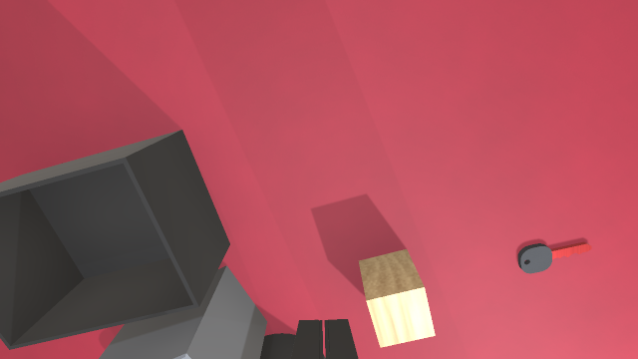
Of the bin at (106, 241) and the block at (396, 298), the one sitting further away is the bin.
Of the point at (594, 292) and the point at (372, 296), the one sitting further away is the point at (594, 292).
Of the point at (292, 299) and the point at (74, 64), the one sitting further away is the point at (292, 299).
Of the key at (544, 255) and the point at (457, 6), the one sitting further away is the key at (544, 255).
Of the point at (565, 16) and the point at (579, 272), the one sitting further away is the point at (579, 272).
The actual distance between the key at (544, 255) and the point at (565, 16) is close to 15.2 cm.
